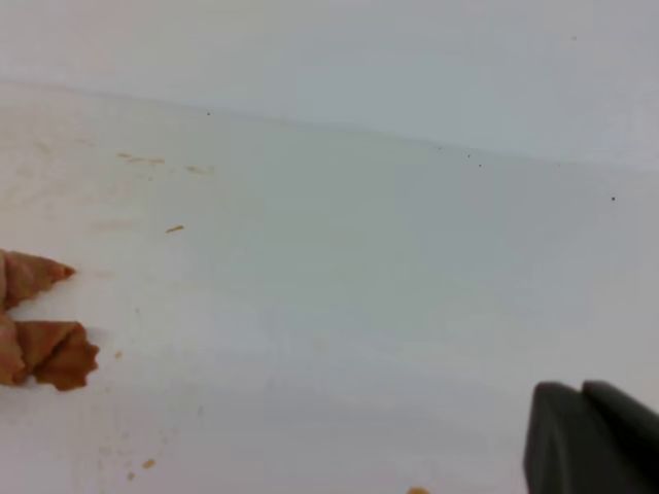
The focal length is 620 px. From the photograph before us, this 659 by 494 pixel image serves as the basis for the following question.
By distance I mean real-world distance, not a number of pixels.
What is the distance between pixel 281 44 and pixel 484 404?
0.37 meters

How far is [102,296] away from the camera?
41.1cm

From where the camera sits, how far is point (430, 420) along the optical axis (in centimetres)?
37.6

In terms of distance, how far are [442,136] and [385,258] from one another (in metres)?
0.20

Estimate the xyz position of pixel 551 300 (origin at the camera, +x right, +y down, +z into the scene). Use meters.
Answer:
(0.175, 0.026, 0.472)

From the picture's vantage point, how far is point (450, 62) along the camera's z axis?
584 millimetres

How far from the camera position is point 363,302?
44.3 centimetres

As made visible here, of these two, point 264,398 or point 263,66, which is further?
point 263,66

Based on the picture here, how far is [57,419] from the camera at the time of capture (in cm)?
34.1

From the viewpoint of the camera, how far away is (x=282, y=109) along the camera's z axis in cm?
60.8

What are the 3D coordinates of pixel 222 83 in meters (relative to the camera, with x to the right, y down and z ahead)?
(-0.090, -0.172, 0.595)

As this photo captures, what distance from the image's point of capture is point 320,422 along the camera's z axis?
0.36 metres

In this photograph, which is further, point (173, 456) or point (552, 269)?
point (552, 269)

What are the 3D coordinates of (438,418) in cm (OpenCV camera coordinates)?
(7.2, 9.2, 37.8)

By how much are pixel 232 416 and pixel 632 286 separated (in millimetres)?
336

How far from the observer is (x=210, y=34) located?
0.56 meters

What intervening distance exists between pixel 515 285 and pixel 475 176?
14.4 centimetres

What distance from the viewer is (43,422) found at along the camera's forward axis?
338mm

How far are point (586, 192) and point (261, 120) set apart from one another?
314 mm

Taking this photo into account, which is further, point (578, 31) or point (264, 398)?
point (578, 31)

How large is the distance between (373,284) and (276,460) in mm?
160
